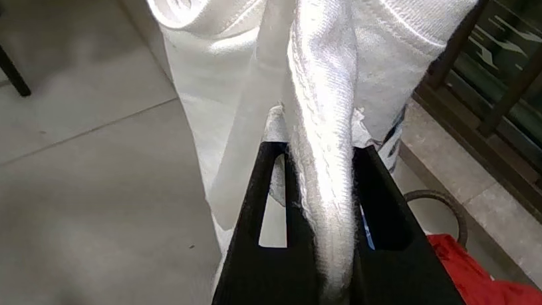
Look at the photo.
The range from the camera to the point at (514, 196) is 70.1 centimeters.
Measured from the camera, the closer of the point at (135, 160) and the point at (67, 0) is the point at (135, 160).
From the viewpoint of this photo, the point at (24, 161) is 103.0 centimeters away.
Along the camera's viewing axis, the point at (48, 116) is 111.2 centimeters out.
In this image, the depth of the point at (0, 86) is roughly 117.5 centimeters.
